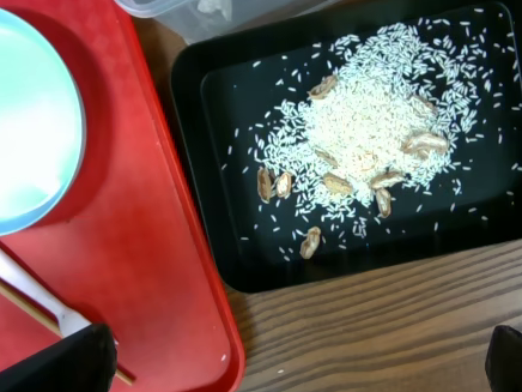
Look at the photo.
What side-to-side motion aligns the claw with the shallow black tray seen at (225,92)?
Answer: Left: 6 centimeters.
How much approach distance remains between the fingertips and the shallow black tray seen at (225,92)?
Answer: 25 centimeters.
